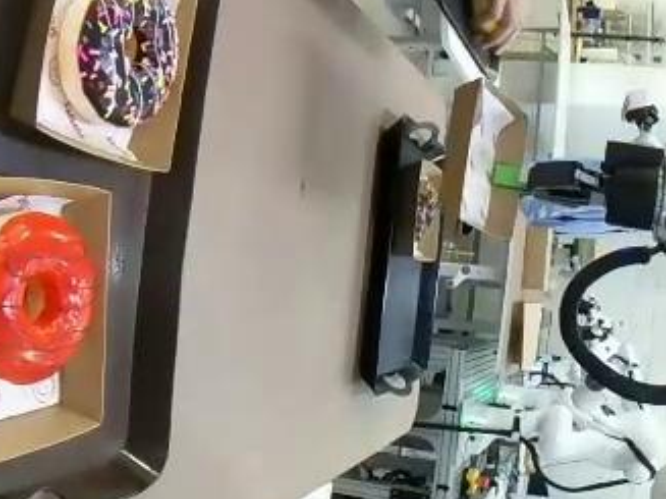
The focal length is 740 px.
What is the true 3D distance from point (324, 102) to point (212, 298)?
29.0 cm
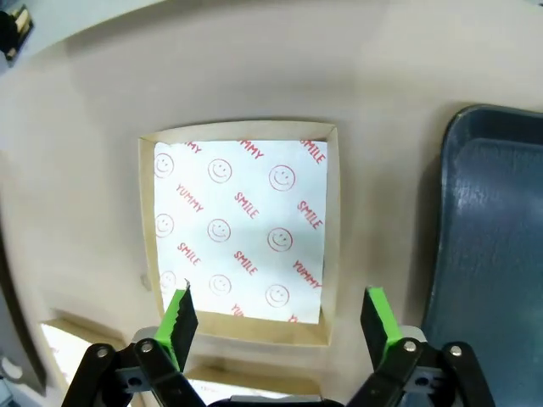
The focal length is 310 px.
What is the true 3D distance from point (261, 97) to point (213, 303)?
16.3 cm
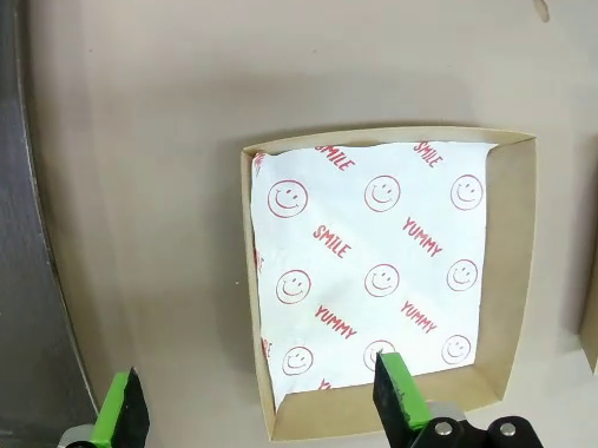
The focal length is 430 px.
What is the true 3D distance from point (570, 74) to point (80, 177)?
26.3 cm
